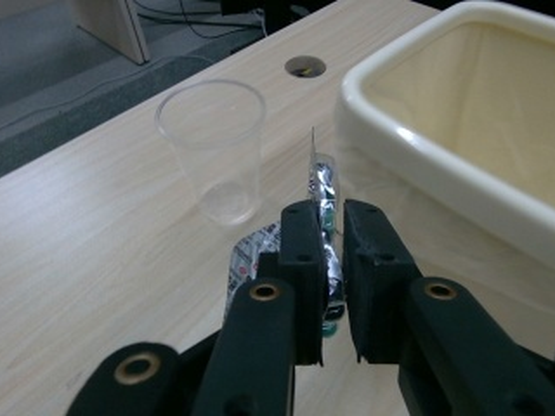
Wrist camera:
Check whether the point at (498, 259) lies at a greater depth than the point at (77, 198). Answer: no
What distance is the point at (533, 243) from the camera at? No need to be exact. Reply in plain English. Answer: The z-distance from the camera to the point at (533, 243) is 121 millimetres.
Let me know the depth of the point at (202, 68). No need to be exact. Reply in plain English. Answer: The point at (202, 68) lies at roughly 1639 millimetres from the camera.
What's the range from the camera to the point at (378, 163)? No need to be exact. Reply in plain English. Answer: The point at (378, 163) lies at roughly 153 millimetres from the camera.
Estimate the camera's range to the point at (110, 222). No need to be exact. Reply in plain English. Answer: In this image, the depth of the point at (110, 222) is roughly 311 millimetres.
So how far away from us is the point at (550, 221) in this picture? No need to be exact. Reply in plain English. Answer: The distance from the camera to the point at (550, 221) is 115 millimetres.
Taking depth into account, what's the distance between the point at (77, 198) and the point at (110, 222)? No need to be exact. Reply in plain English. Answer: distance from the point at (77, 198) to the point at (110, 222) is roughly 44 millimetres
